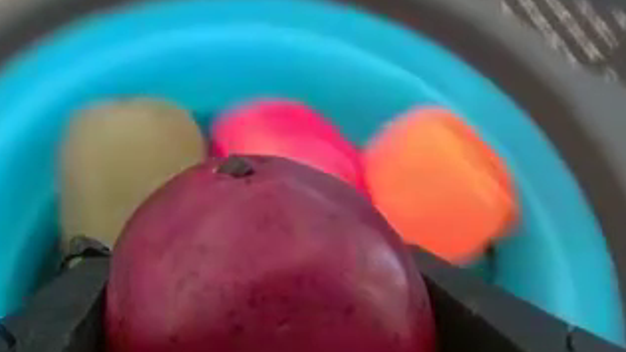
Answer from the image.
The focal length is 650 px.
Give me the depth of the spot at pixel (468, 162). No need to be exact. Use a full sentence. By my estimate, the spot at pixel (468, 162) is 174 mm from the camera.
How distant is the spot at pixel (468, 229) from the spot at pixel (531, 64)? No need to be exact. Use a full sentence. Between the spot at pixel (531, 64) and the spot at pixel (468, 229), the distance is 49 mm.
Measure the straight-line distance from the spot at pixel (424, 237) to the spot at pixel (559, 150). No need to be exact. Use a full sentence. distance from the spot at pixel (424, 237) to the spot at pixel (559, 150) is roughly 42 mm
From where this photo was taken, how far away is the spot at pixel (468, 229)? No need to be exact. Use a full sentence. Measured from the camera, the spot at pixel (468, 229) is 173 mm away.
